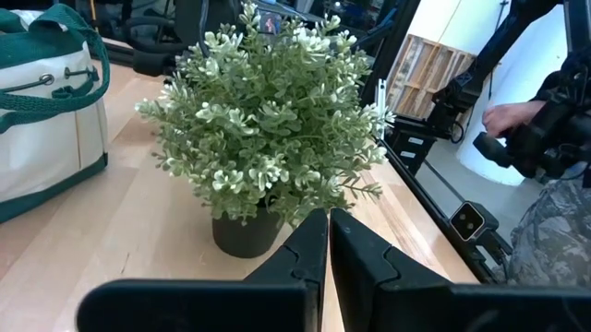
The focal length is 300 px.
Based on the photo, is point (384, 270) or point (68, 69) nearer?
point (384, 270)

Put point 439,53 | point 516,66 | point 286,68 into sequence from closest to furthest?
point 286,68 < point 516,66 < point 439,53

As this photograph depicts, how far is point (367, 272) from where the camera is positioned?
0.063 metres

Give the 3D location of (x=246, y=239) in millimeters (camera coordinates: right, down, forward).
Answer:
(-49, 66, 279)

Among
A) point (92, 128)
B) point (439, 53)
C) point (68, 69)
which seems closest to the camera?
point (68, 69)

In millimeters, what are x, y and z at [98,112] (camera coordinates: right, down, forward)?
(-200, -56, 296)

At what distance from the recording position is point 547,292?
0.035 meters

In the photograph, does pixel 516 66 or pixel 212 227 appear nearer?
pixel 212 227

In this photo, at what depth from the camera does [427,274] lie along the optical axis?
6.1 cm

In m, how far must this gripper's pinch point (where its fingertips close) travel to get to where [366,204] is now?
0.355

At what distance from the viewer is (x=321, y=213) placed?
100 millimetres

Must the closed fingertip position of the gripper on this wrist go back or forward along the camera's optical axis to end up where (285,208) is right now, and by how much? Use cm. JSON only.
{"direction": "forward", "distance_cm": 10.6}

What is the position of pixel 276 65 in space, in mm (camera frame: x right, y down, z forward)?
(-14, -65, 188)

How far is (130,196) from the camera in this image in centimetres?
32.1

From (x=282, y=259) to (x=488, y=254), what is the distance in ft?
1.428

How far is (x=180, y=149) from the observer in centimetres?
20.2

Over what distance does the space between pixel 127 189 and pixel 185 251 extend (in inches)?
4.27

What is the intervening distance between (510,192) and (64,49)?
3494mm

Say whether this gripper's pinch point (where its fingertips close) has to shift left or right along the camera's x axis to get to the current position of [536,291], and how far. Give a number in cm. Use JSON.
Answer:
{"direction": "right", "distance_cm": 1.8}

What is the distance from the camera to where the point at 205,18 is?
0.305 metres

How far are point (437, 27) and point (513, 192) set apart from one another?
1833mm

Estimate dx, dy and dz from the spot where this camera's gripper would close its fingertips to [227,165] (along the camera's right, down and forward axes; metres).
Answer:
(-0.056, -0.021, 0.083)

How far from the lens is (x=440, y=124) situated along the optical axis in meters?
0.837

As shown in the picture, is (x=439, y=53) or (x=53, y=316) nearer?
(x=53, y=316)

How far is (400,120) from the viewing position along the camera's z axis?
2.708 feet

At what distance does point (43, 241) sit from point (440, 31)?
3606 mm

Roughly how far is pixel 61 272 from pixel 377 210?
0.371 m
